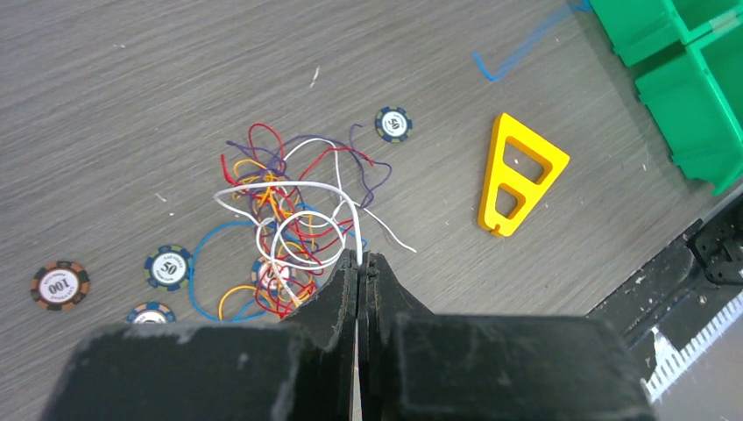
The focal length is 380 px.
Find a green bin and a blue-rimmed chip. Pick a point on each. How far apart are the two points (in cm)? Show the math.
Green bin: at (646, 24), depth ≈ 43.7 cm
Blue-rimmed chip: at (393, 123), depth ≈ 39.8 cm
Gap in the image plane ≈ 32.3 cm
Depth gap = 43.7 - 39.8 = 3.9 cm
Total distance = sqrt(gap in the image plane^2 + depth gap^2) = sqrt(32.3^2 + 3.9^2) = 32.5 cm
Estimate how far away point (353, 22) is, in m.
0.404
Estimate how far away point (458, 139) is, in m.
0.418
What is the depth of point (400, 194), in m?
0.392
